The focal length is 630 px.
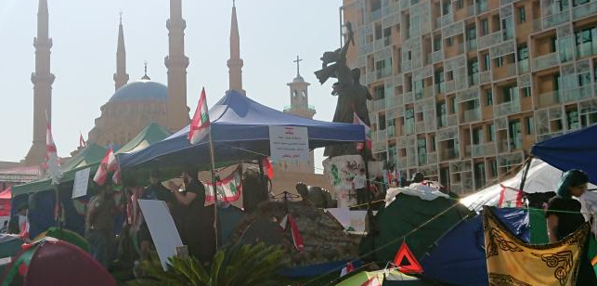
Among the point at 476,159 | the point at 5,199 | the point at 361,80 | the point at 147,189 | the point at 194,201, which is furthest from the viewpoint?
the point at 361,80

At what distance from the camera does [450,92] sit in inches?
1688

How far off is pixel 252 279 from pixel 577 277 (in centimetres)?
287

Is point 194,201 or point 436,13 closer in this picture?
point 194,201

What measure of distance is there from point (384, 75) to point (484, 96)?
28.7 ft

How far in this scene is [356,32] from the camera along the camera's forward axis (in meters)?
50.0

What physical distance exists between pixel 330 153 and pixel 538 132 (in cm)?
2469

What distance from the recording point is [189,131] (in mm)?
9507

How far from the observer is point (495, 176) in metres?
40.0

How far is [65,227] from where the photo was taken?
1647cm

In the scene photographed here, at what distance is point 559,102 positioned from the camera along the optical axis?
37.0 metres

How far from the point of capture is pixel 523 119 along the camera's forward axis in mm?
39048

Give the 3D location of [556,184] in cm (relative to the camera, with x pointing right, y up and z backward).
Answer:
(507, -83, -1282)

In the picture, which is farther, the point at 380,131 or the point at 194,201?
the point at 380,131

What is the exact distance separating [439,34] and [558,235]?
40.3 m

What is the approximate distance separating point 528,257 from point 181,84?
159ft

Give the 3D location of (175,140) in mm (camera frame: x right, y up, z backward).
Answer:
(-2054, 38, -10256)

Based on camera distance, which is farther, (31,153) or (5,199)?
(31,153)

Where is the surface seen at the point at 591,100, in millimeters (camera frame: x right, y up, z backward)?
(15743, 2248, -35344)

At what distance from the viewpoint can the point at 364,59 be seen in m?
49.4

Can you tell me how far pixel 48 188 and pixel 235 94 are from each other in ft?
25.8

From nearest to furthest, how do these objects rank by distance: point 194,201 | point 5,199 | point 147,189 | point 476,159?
point 194,201 → point 147,189 → point 5,199 → point 476,159

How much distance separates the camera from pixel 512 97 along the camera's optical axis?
39.8 meters
